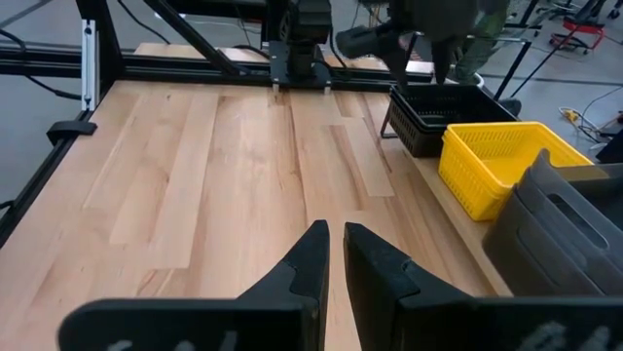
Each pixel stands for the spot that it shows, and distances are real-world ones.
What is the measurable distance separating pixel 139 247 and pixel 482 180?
0.39 metres

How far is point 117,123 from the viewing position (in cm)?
51.0

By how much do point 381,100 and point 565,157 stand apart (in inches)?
13.82

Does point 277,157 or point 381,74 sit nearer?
point 277,157

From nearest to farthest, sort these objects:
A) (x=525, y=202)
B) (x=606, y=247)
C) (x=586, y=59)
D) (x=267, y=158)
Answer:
1. (x=606, y=247)
2. (x=525, y=202)
3. (x=267, y=158)
4. (x=586, y=59)

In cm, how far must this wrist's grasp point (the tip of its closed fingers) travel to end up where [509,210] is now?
27.7

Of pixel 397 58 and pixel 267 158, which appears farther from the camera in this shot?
pixel 267 158

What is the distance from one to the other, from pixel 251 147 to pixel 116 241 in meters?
0.23

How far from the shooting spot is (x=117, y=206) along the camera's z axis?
0.39m

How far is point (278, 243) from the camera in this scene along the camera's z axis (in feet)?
1.25

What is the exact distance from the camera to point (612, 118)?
289.6 centimetres

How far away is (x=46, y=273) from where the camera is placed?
319 mm

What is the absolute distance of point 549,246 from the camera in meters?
0.27

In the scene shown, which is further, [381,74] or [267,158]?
[381,74]

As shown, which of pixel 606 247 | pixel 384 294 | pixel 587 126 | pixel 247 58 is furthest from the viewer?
pixel 587 126

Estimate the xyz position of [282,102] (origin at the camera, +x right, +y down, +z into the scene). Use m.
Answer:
(-0.053, -0.144, 0.613)

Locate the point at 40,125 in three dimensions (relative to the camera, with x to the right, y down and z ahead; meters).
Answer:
(-0.426, -0.082, 0.495)

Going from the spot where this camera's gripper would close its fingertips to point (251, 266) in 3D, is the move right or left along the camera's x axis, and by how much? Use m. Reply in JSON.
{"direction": "left", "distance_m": 0.076}

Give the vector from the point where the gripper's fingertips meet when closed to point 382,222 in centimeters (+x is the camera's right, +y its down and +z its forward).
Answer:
(8.7, 4.3, 31.7)

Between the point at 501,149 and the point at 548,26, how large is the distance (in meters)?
4.91

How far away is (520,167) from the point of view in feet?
1.48

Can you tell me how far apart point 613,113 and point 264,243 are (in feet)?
12.99

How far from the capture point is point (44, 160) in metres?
0.44

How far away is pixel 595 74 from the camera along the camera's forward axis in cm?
361.0

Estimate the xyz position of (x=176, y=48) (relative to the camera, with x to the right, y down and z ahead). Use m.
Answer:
(-0.303, -0.293, 0.716)

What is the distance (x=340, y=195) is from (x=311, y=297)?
39.6 cm

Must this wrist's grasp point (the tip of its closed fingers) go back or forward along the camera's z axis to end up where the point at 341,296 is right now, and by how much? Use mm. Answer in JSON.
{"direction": "forward", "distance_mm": 233}
